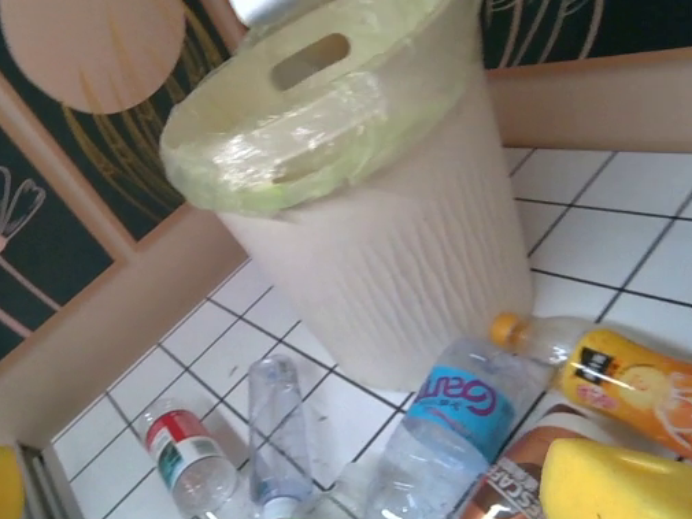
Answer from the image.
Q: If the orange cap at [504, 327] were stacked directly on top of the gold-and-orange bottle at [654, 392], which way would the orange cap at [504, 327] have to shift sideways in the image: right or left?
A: right
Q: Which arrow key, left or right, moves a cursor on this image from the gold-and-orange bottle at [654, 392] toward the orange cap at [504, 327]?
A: left
